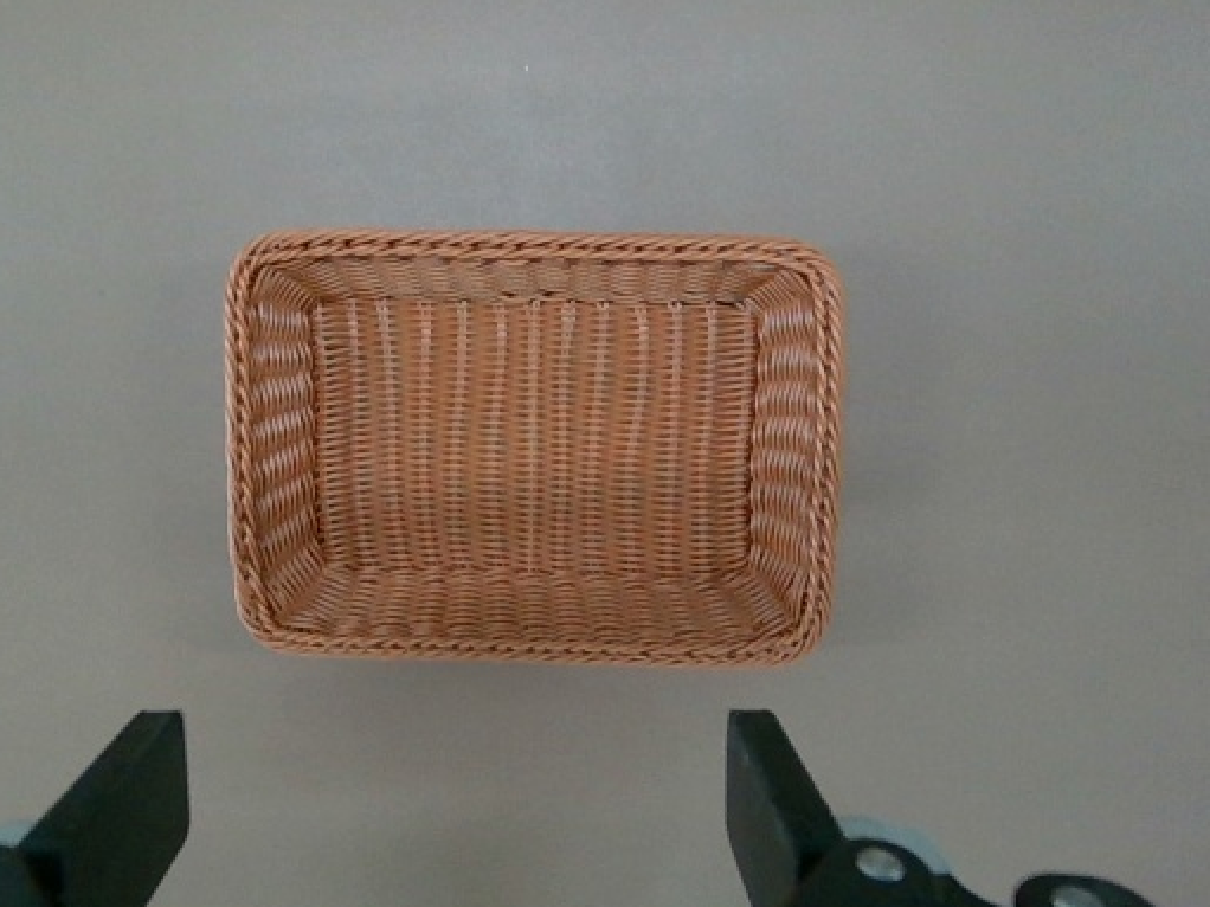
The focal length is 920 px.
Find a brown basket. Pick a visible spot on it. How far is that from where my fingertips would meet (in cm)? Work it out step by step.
Where the fingertips would meet: at (458, 731), depth ≈ 16.4 cm
Brown basket: at (517, 444), depth ≈ 57.6 cm
Ahead = object depth - fingertip depth = 57.6 - 16.4 = 41.2 cm
Right of the fingertips ≈ 1.1 cm
Down from the fingertips ≈ -2.5 cm
Distance = sqrt(ahead^2 + right^2 + down^2) = sqrt(41.2^2 + 1.1^2 + (-2.5)^2) = 41.3 cm
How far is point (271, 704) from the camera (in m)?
0.600
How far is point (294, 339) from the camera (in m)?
0.562
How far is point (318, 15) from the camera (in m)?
0.552
